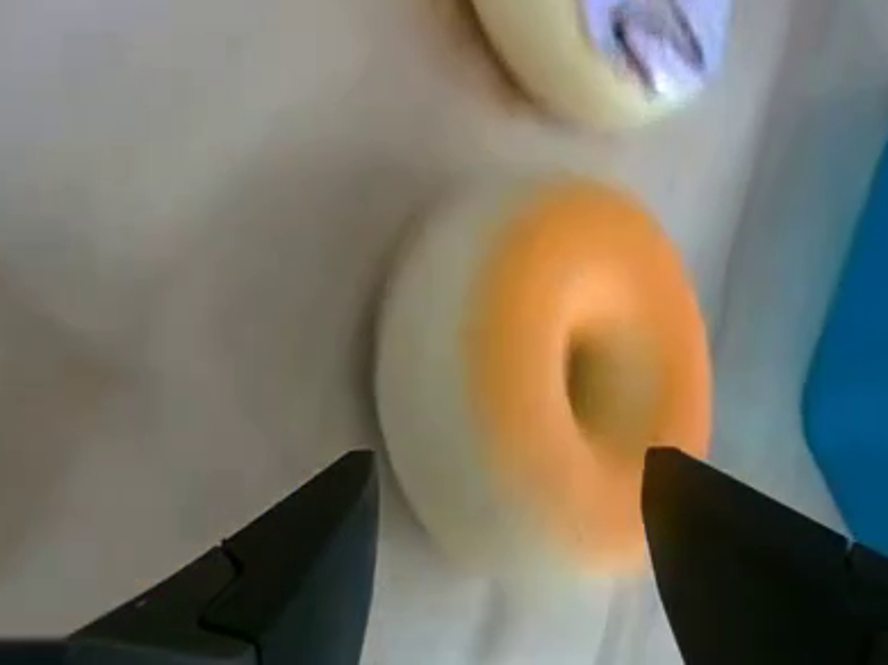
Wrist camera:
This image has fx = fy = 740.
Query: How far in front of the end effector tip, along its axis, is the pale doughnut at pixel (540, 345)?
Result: About 0.025 meters.
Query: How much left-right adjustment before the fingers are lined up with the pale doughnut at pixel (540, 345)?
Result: 0.004 meters to the right or so.
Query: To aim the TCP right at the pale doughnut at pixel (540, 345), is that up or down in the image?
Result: Up, toward the pale doughnut at pixel (540, 345).
